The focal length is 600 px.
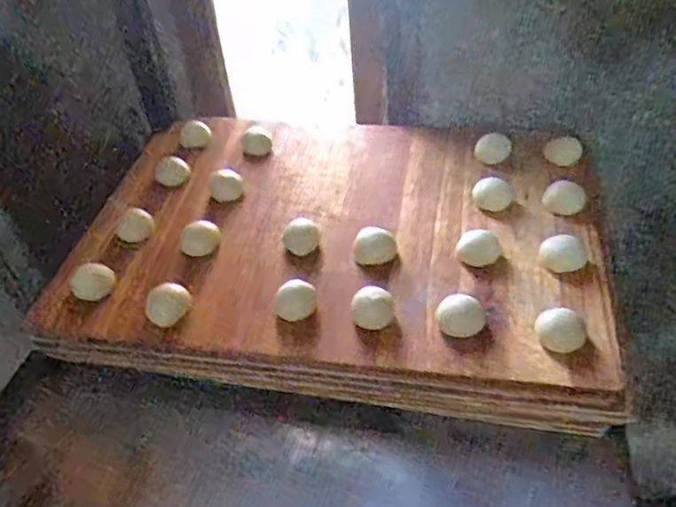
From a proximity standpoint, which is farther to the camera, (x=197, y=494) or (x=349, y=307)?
(x=349, y=307)

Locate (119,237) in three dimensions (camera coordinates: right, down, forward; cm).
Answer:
(-26.5, -1.9, 73.3)

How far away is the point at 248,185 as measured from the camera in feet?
2.640

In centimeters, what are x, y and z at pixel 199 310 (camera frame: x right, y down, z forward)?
(-14.9, 6.1, 64.7)

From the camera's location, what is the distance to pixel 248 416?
586 millimetres

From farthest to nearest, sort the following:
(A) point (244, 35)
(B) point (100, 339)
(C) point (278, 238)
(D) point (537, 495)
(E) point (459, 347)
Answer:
(A) point (244, 35) > (C) point (278, 238) > (B) point (100, 339) > (E) point (459, 347) > (D) point (537, 495)

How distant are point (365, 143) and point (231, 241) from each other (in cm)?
25.3

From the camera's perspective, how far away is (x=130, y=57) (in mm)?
849

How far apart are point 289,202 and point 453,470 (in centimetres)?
38.8

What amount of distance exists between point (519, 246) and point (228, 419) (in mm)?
358

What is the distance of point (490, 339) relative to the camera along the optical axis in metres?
0.574

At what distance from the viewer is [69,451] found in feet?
1.829

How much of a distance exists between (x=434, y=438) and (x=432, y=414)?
0.023 metres

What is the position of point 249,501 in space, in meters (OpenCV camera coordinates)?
(-0.078, 0.220, 0.537)

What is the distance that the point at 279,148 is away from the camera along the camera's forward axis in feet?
2.882

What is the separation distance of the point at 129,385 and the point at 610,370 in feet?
1.519

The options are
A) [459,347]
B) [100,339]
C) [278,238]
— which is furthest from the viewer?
[278,238]

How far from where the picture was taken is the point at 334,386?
0.586 meters

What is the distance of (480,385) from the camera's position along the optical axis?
0.552 metres

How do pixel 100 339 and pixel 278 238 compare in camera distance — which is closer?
pixel 100 339

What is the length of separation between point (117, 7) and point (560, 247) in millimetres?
652

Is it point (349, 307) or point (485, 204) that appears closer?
point (349, 307)

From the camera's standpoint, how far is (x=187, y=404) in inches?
23.45
